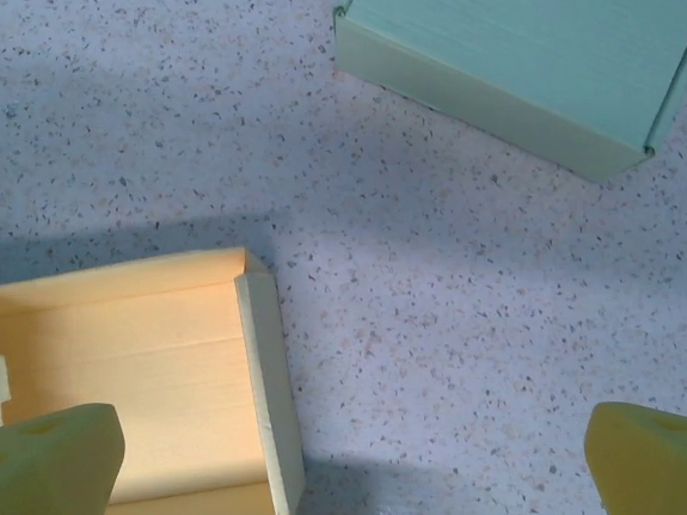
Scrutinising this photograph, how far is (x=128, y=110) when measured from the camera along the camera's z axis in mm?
243

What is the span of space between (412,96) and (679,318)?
0.172 meters

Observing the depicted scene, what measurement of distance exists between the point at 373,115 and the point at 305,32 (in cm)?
5.8

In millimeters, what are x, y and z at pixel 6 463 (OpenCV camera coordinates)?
(-49, 30, 68)

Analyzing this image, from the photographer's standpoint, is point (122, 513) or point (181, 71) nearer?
point (122, 513)

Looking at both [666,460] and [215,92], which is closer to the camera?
[666,460]

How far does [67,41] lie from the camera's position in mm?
247

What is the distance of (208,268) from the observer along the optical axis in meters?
0.209

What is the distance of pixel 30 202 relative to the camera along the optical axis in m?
0.240

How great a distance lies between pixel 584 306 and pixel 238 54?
0.717 ft

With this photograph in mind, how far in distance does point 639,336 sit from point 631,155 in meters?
0.090

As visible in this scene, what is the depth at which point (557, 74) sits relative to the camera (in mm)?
196

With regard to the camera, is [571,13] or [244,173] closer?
[571,13]

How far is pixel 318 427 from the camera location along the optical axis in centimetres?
22.7

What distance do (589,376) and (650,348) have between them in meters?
0.033

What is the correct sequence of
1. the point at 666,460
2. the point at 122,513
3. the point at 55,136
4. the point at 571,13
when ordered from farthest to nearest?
the point at 55,136
the point at 122,513
the point at 571,13
the point at 666,460

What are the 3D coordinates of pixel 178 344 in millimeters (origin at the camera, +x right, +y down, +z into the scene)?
(-81, 43, 231)

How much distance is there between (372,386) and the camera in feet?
0.749

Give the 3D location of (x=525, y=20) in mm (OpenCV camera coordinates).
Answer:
(78, -102, 199)

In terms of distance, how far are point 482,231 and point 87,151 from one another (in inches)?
8.14

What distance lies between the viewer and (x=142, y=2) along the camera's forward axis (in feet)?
0.813

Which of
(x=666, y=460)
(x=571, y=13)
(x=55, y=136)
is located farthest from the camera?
(x=55, y=136)

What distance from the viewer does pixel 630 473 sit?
0.080 meters
